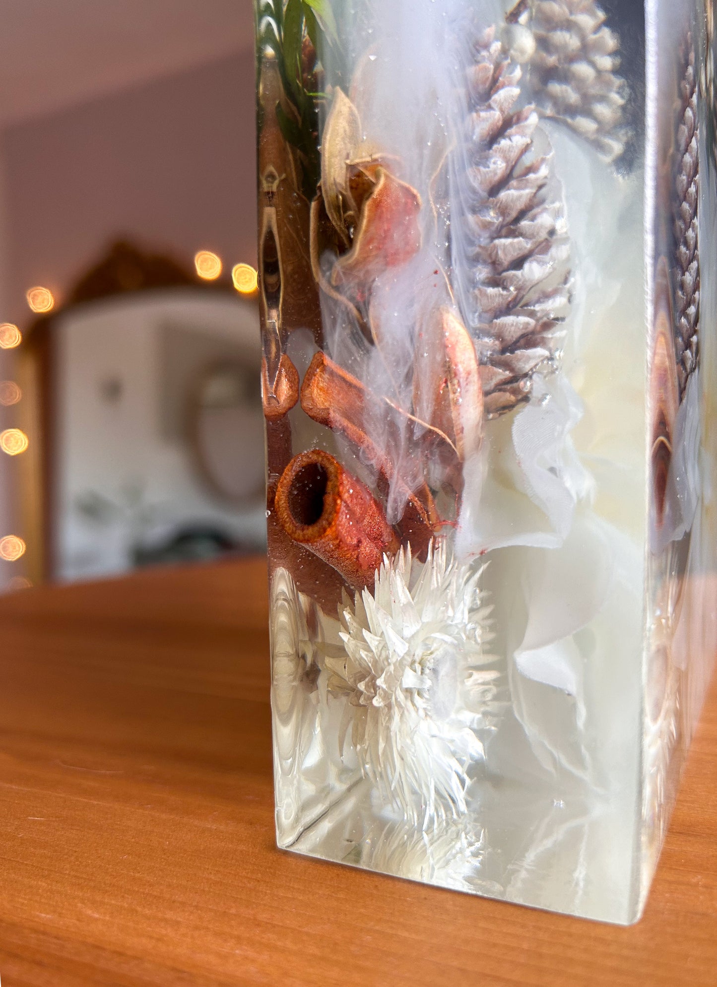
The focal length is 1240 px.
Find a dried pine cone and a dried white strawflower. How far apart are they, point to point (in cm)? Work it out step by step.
Dried pine cone: pixel (510, 237), depth ≈ 16.2 cm
Dried white strawflower: pixel (418, 682), depth ≈ 17.0 cm
Difference across the image ≈ 6.0 cm
Depth difference = 17.0 − 16.2 = 0.8 cm
Straight-line distance = √(difference across the image² + depth difference²) = √(6.0² + 0.8²) = 6.1 cm
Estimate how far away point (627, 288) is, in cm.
15.6
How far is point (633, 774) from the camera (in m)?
0.162
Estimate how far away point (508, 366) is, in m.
0.164
